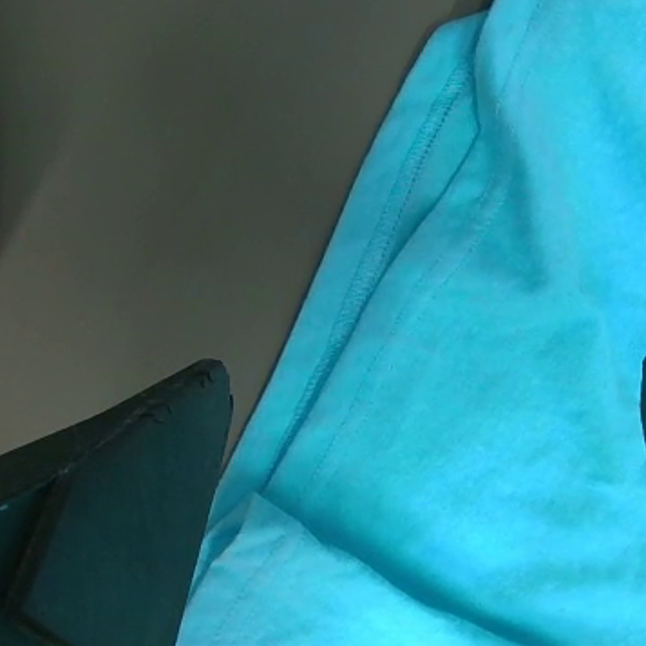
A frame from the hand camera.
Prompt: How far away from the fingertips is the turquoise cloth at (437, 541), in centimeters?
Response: approx. 10.8 cm

